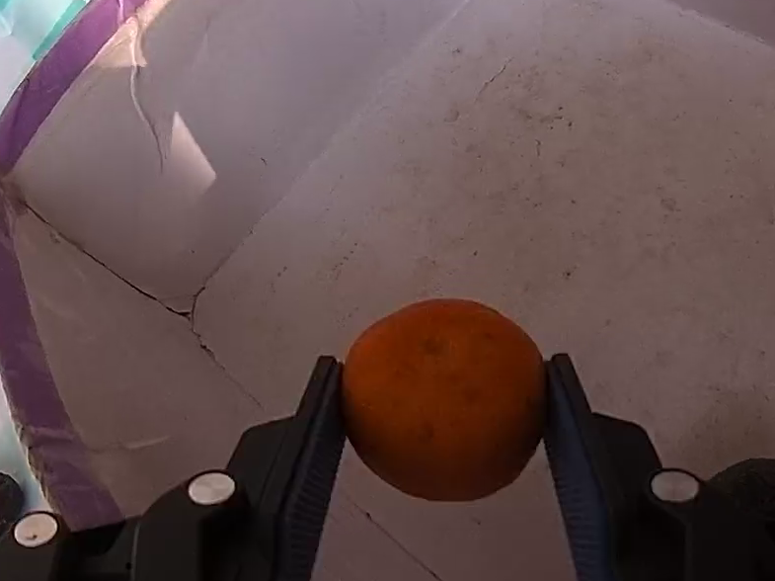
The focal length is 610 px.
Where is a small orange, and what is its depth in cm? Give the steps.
Pixel: (440, 387)
Edge pixels: (342, 400), (544, 400)
Size in the image = 544 - 342 = 202 px
Real size ≈ 3.7 cm
Distance from the camera = focal length * real size / size in the image = 610 * 3.7 / 202 = 11.2 cm
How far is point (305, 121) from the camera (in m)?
0.249
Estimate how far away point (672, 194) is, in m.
0.206
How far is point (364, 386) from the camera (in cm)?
10.6
